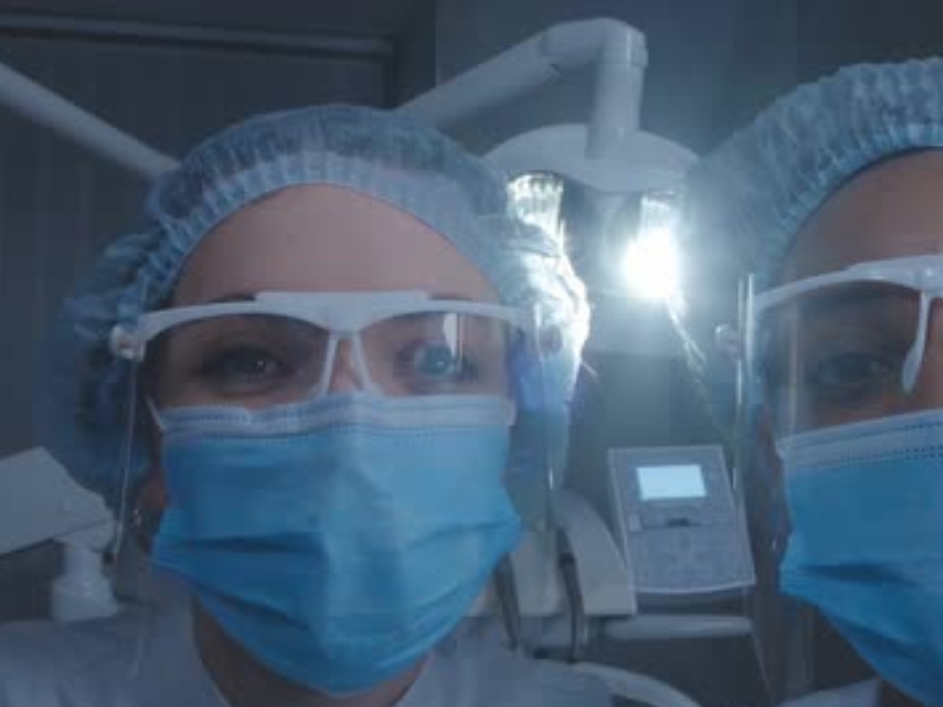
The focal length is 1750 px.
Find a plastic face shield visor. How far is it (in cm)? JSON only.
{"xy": [330, 346], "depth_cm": 74.8}
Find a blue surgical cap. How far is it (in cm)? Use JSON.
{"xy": [248, 179], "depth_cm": 80.2}
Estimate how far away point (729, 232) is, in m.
0.79
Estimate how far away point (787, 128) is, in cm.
76.5
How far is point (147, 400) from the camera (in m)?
0.79
